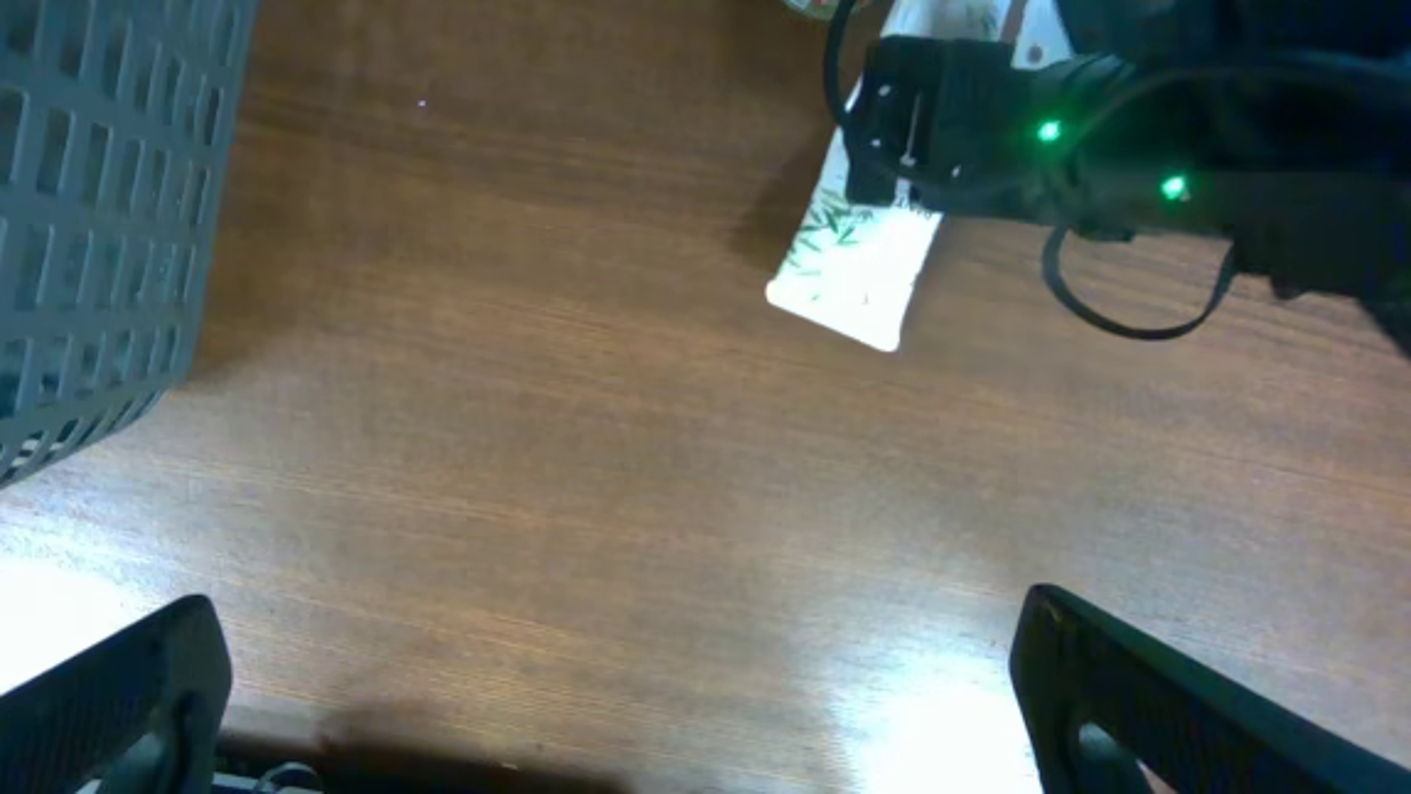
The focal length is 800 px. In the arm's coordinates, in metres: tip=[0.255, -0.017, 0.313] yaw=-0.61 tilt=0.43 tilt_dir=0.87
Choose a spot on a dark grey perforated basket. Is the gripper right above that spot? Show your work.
Dark grey perforated basket: pixel (47, 23)
Going straight down, the gripper lands at: (599, 401)
Gap right in the image ≈ -0.163 m
Gap up in the image ≈ 0.124 m
Image right, in the arm's axes = (cos(yaw), sin(yaw)) = (cos(-0.61), sin(-0.61)) = (0.820, -0.573)
Image up, in the arm's axes = (-sin(yaw), cos(yaw)) = (0.573, 0.820)
Move = gap right × image right + gap up × image up = -0.163 × (0.820, -0.573) + 0.124 × (0.573, 0.820) = (-0.063, 0.195) m
Target = tip + move = (0.255, -0.017) + (-0.063, 0.195) = (0.192, 0.178) m
Length of the move = √((-0.063)² + 0.195²) = 0.205 m
Lined up (within 0.02 m)? 0.205 ≥ 0.02, so no
